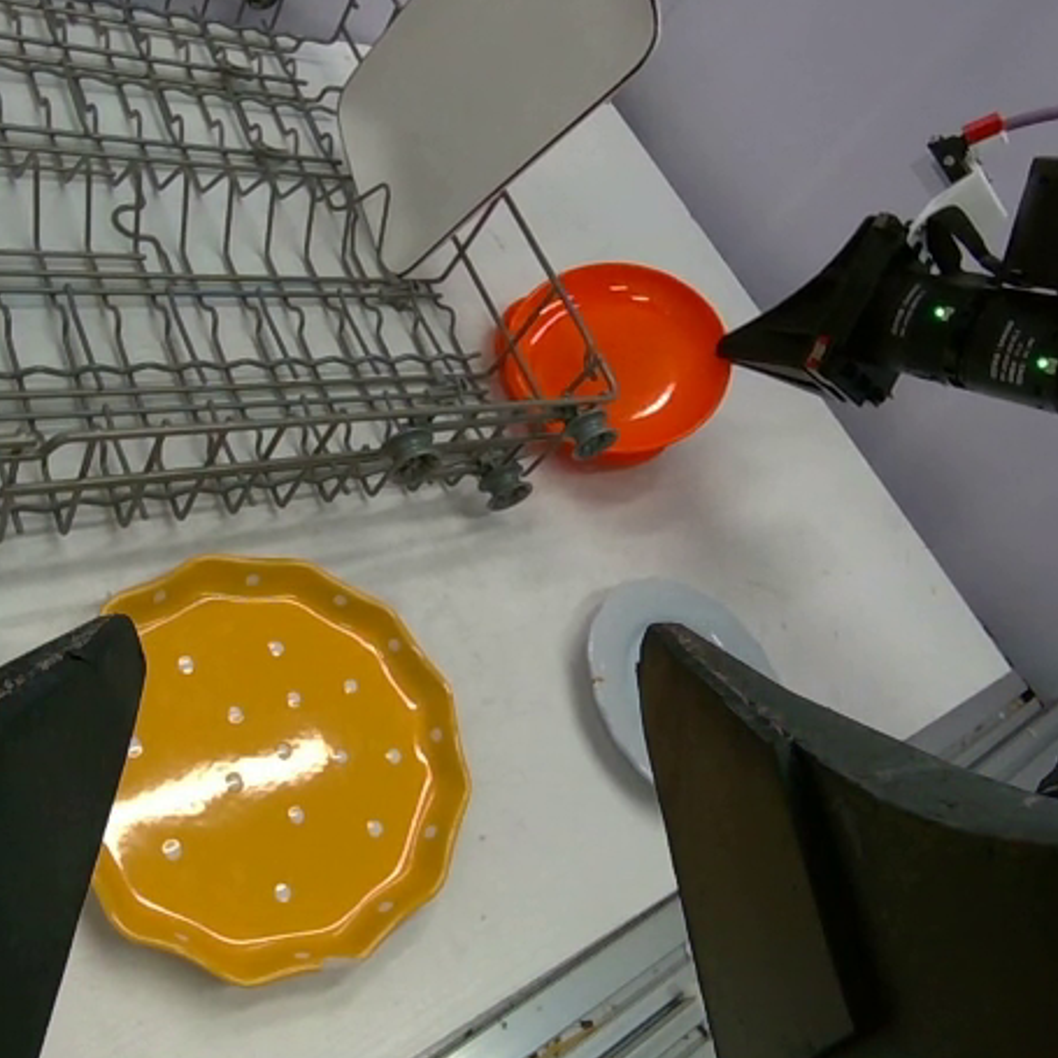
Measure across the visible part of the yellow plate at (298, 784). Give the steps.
Physical span ≈ 19.1 cm
Opposite edges: (275, 977), (293, 561)
Span in the image = √((293 − 275)² + (977 − 561)²) = 416 px
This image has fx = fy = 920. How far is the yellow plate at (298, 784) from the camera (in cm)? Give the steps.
Depth = focal length × physical span / span in the image = 920 × 19.1 / 416 = 42.2 cm
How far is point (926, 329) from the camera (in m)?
0.492
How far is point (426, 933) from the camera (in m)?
0.422
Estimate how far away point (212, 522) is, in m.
0.481
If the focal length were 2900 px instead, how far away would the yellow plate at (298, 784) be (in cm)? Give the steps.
Depth = focal length × physical span / span in the image = 2900 × 19.1 / 416 = 133.1 cm
